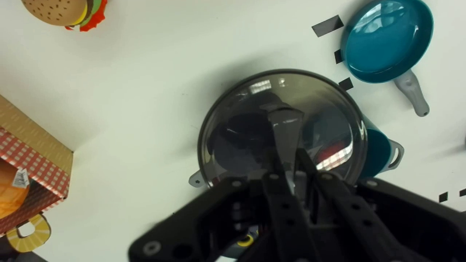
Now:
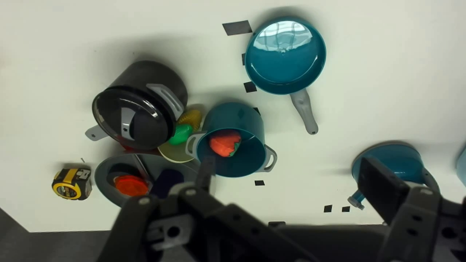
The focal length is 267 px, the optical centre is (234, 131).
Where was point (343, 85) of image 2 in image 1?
[448, 53]
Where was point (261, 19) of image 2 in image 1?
[352, 9]
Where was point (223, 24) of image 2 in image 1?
[313, 27]
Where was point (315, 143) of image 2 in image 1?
[421, 127]
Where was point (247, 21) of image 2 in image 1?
[337, 16]
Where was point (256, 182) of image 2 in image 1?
hidden
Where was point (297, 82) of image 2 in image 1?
[399, 63]
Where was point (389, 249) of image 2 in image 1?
on the gripper
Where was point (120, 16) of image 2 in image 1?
[207, 50]
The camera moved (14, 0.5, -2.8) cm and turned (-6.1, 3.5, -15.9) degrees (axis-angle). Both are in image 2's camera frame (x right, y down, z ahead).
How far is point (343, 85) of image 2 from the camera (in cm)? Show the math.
Match in image 1: (448, 53)
Lens distortion: small
Corrected for the turn = (448, 53) rotated by (6.1, -3.5, 15.9) degrees = (444, 85)
Parallax in x = 444 - 343 = 101 px
Pixels from centre = 444 - 234 = 210 px
Depth = (focal length * move right - pixels from centre * move ahead) / parallax = (267 * 14 - 210 * (-2.8)) / 101 = (3738 - (-588)) / 101 = 4326 / 101 = 42.8 cm
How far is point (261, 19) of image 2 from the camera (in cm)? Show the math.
Match in image 1: (352, 9)
Lens distortion: small
Corrected for the turn = (352, 9) rotated by (6.1, -3.5, 15.9) degrees = (371, 14)
Parallax in x = 371 - 261 = 110 px
Pixels from centre = 371 - 234 = 137 px
Depth = (focal length * move right - pixels from centre * move ahead) / parallax = (267 * 14 - 137 * (-2.8)) / 110 = (3738 - (-383.6)) / 110 = 4121.6 / 110 = 37.5 cm
